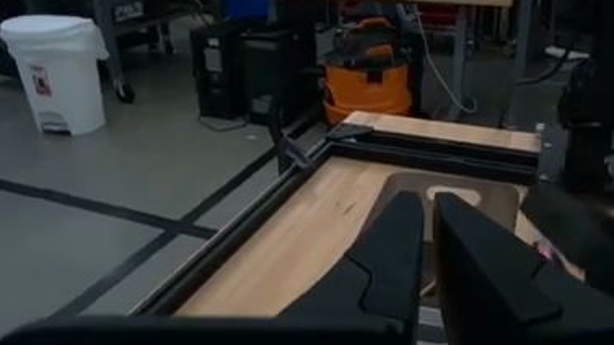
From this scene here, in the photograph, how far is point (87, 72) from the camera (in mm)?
3225

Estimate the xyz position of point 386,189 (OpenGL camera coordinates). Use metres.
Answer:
(0.086, -0.018, -0.557)

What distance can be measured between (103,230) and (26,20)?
160.0cm

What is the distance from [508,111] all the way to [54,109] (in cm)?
265.1

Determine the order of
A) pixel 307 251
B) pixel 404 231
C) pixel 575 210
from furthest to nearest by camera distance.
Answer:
pixel 307 251 → pixel 575 210 → pixel 404 231

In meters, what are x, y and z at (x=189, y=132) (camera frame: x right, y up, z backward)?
(-0.673, 0.240, -3.221)

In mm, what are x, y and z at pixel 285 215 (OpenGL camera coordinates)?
(-23, -52, -669)

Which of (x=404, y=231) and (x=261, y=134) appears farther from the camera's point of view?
(x=261, y=134)

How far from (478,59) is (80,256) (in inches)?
118.50

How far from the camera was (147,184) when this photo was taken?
2.69 meters

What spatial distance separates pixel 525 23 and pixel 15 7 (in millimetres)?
3412

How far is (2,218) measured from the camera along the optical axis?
8.127 feet

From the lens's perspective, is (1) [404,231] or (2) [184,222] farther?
(2) [184,222]

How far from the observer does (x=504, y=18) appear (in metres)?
3.60

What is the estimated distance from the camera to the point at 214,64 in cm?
329.7

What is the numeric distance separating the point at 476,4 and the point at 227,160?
153.3cm

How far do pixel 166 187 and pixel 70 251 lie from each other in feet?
1.77

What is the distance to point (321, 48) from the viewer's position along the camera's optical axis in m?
3.61

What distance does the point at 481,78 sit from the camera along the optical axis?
11.557 ft

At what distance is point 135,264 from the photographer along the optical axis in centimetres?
210.3

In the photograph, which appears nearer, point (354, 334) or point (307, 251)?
point (354, 334)

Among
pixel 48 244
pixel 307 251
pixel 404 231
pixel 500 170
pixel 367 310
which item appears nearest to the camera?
pixel 367 310

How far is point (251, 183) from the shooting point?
262.4 centimetres
